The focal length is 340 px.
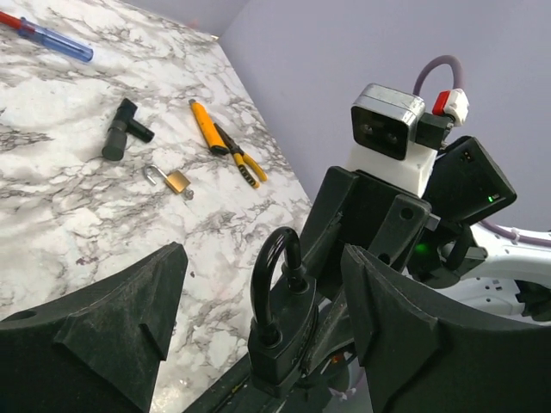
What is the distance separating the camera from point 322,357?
19.7 centimetres

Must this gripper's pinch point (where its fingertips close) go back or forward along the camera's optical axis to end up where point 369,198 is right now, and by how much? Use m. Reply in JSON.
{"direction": "forward", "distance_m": 0.087}

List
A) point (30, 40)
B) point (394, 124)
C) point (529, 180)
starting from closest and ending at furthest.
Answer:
point (394, 124) < point (30, 40) < point (529, 180)

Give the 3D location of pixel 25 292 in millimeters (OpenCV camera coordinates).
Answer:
(-252, 82, 332)

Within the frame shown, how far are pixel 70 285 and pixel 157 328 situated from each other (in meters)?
0.314

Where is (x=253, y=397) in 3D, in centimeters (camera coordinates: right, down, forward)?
(-3.5, 26.2, 47.0)

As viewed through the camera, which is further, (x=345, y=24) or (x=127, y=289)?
(x=345, y=24)

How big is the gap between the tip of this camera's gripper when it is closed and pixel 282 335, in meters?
0.046

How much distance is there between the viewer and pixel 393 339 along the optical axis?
8.8 centimetres

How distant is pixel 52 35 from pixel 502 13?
0.781 meters

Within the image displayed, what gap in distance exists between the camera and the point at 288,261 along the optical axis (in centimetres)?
16.6

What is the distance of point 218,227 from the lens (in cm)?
58.0

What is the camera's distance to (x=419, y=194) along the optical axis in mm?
235

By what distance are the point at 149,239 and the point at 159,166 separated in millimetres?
138

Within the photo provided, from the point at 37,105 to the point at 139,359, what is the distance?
472 mm

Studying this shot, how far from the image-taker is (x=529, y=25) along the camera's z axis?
0.619 meters

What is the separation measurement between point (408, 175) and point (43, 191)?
1.307 ft

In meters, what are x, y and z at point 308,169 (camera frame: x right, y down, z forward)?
(0.080, -0.108, 0.895)

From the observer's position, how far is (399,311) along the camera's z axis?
0.272 ft

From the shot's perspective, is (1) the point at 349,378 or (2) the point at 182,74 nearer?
(1) the point at 349,378

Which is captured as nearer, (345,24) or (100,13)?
(100,13)

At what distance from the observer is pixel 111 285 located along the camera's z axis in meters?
0.096

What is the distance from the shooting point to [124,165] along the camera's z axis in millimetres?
496

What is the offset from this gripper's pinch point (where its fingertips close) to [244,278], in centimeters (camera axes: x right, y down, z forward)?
(-5.1, 9.4, 41.7)

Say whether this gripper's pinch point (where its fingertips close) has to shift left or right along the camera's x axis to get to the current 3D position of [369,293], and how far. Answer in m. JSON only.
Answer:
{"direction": "right", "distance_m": 0.036}

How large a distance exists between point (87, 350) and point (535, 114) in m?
0.805

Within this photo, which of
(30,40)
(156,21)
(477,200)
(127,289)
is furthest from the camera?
(156,21)
